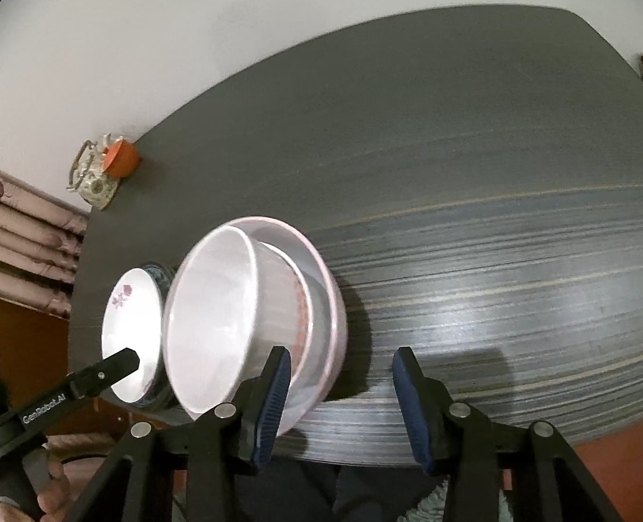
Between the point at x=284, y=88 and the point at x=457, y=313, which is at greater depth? The point at x=284, y=88.
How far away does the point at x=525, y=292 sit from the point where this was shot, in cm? Roughly 16.1 centimetres.
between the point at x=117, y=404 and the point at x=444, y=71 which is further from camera I think the point at x=117, y=404.
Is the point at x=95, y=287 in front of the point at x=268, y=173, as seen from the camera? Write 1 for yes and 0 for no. 0
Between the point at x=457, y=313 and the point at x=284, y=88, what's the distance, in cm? Best guess: 34.1 centimetres.
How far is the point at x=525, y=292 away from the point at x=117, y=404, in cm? The distance is about 48.0 centimetres.
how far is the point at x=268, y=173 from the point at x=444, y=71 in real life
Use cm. I get 22.0 centimetres.
